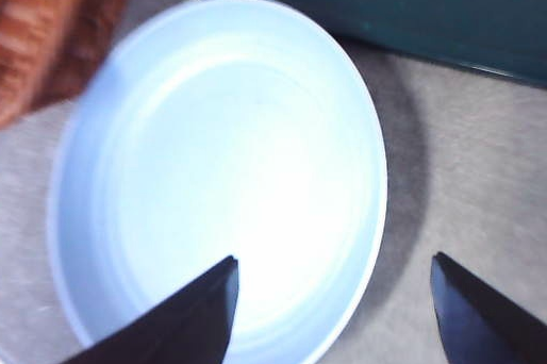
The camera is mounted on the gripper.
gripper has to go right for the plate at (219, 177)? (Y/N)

N

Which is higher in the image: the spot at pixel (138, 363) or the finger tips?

the finger tips

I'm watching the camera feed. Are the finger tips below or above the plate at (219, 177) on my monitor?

below

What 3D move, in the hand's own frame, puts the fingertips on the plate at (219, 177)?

2.5 inches left, 1.4 inches down, 5.3 inches forward

